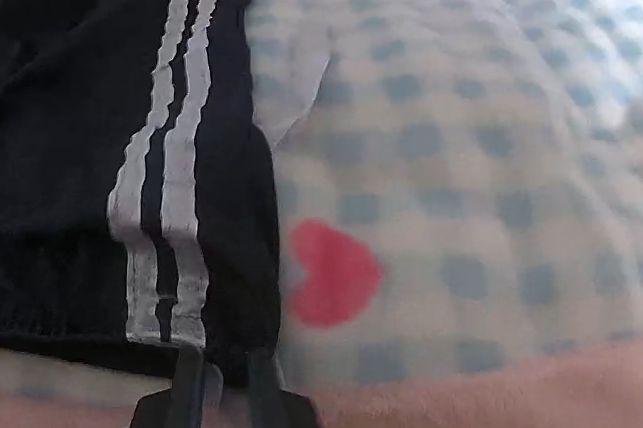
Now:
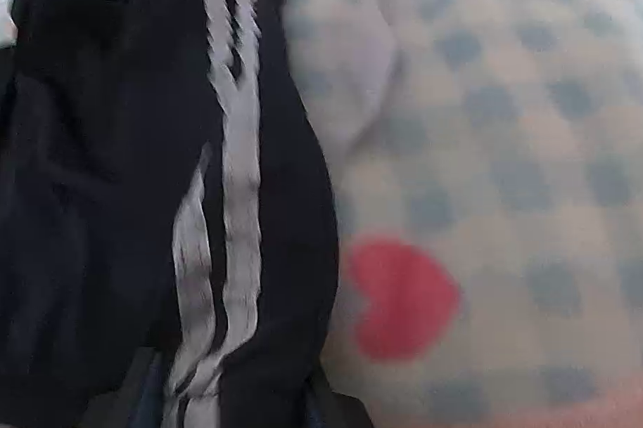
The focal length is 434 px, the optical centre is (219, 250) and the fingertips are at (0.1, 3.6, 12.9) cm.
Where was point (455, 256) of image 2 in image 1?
[376, 243]
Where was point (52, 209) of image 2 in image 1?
out of view
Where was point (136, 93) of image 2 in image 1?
[94, 72]
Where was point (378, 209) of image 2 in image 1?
[308, 197]
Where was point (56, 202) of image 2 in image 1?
out of view
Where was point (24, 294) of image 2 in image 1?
out of view
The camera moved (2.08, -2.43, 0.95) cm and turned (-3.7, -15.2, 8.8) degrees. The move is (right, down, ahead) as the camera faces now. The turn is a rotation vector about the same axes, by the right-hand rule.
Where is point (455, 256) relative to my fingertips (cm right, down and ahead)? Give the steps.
Same point in image 1: (376, 243)
Lens distortion: significant, but it mostly cancels in the depth
Corrected for the turn = (376, 243) rotated by (3.7, 15.2, -8.8) degrees = (519, 174)
Disparity in y = 174 − 256 = -82 px
Pixels from centre = 174 − 250 = -76 px
Depth = (focal length × move down − pixels from centre × move ahead) / disparity = (434 × (-2.43) − (-76) × 0.95) / (-82) = (-1054.62 − (-72.2)) / (-82) = -982.42 / (-82) = 12.0 cm
Right of the camera ≈ 7.3 cm
Down from the camera ≈ 0.2 cm
From the fingertips = (right, down, depth) − fingertips = (7.3, 0.2, 12.0) − (0.1, 3.6, 12.9) = (7.2, -3.4, -0.9) cm
Between the fingers? no
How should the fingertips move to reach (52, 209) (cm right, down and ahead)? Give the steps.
Same point in image 1: out of view, so can't triangulate
Depth ≈ 18.6 cm
Right of the camera ≈ -7.6 cm
Down from the camera ≈ -1.9 cm
From the fingertips = (right, down, depth) − fingertips = (-7.6, -1.9, 18.6) − (0.1, 3.6, 12.9) = (-7.7, -5.5, 5.7) cm
Between the fingers? no
